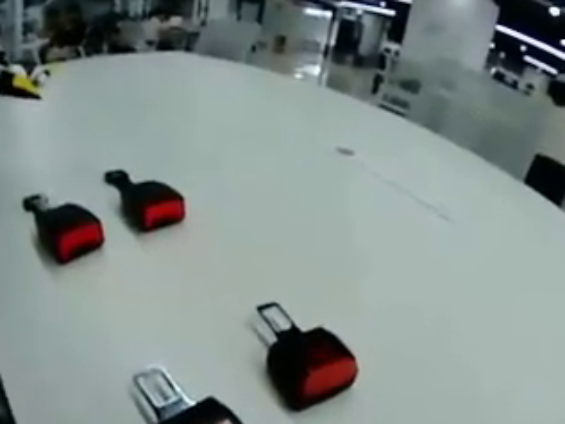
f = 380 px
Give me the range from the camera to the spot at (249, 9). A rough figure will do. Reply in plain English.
Estimated at 191 inches.

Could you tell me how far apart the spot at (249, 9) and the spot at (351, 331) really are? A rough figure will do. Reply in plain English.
They're about 216 inches apart.

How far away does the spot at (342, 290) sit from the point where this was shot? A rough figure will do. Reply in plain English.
Roughly 13 inches from the viewpoint.

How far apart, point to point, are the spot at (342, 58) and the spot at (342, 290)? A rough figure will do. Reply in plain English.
It comes to 200 inches.

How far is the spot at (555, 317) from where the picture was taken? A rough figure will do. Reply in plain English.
Depth: 15 inches.

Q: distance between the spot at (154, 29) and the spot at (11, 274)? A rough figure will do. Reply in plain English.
approx 199 inches

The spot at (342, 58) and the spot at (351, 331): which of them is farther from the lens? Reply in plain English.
the spot at (342, 58)

